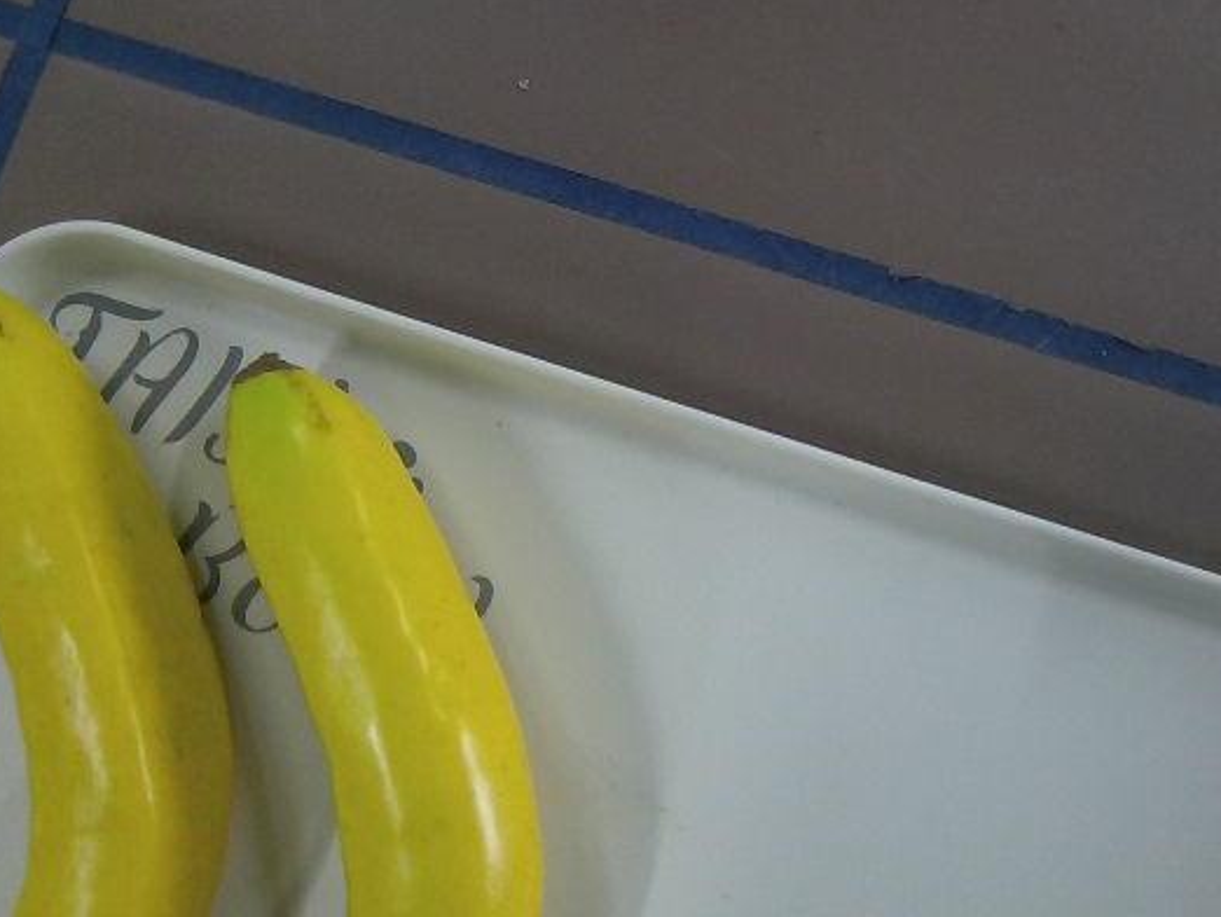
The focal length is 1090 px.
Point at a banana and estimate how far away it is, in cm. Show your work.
Pixel: (398, 672)
Endpoints: (296, 665), (474, 616)
Size in pixels = √((474 − 296)² + (665 − 616)²) = 185 px
Real size ≈ 3.9 cm
Distance from the camera = focal length × real size ÷ size in pixels = 1090 × 3.9 ÷ 185 = 23.0 cm
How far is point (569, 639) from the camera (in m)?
0.270
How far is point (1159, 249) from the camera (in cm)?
28.5
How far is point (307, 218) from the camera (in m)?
0.284
